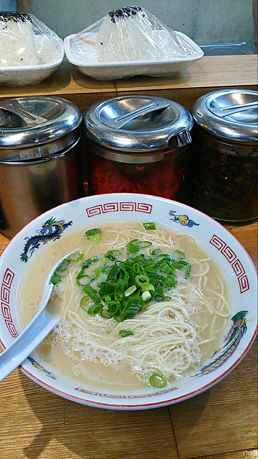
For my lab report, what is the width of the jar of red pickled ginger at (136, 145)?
roughly 11.3 cm
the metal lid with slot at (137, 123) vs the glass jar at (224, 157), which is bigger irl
the glass jar
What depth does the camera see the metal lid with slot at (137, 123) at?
roughly 45.2 cm
